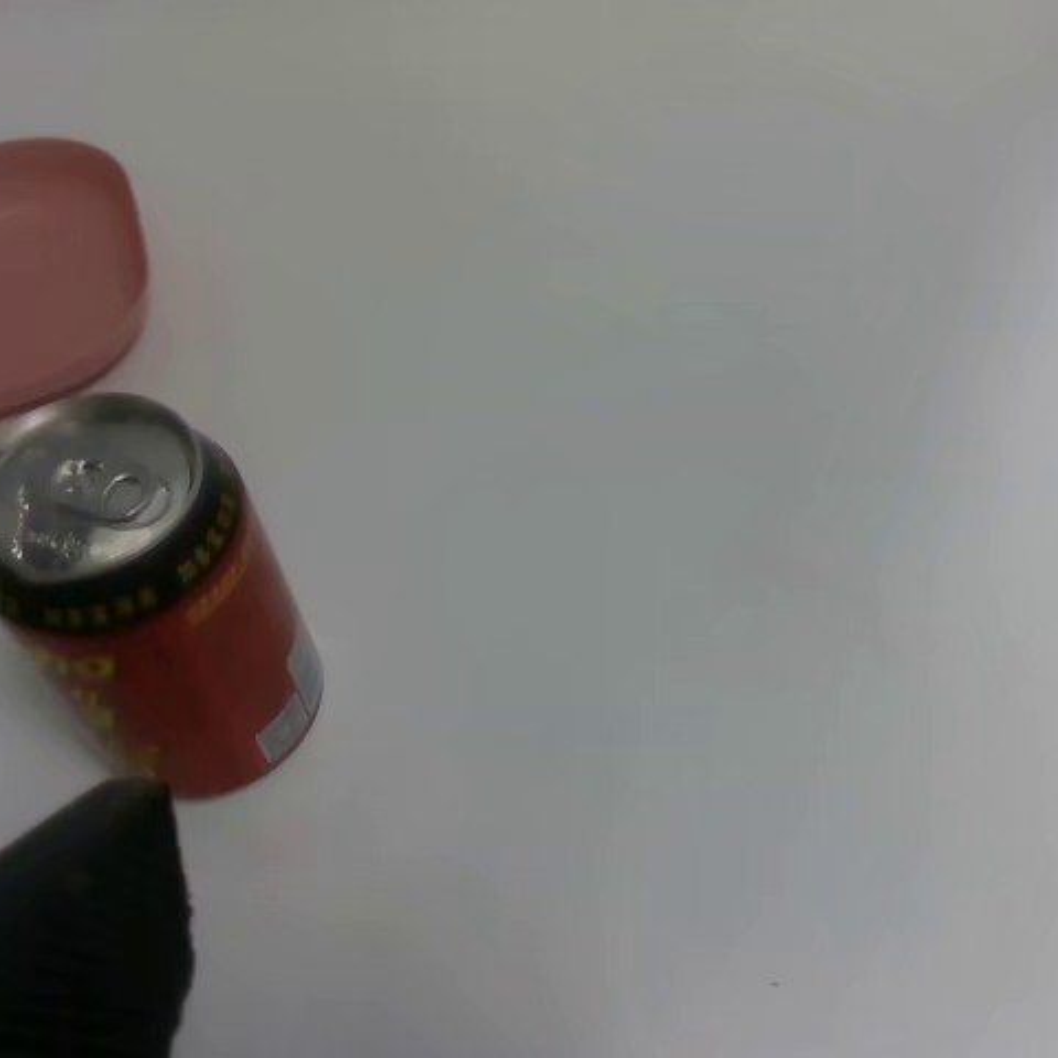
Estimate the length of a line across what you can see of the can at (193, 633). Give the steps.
True size ≈ 12.2 cm
Edge pixels: (16, 421), (292, 751)
Size in the image = √((292 - 16)² + (751 - 421)²) = 430 px
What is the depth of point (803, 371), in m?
0.49
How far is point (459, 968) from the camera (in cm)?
35.9
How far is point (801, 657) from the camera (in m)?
0.42
